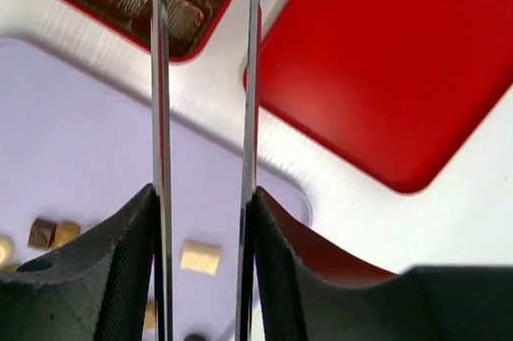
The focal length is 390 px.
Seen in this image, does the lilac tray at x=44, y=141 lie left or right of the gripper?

left

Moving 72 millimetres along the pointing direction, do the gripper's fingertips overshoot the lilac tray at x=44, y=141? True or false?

false

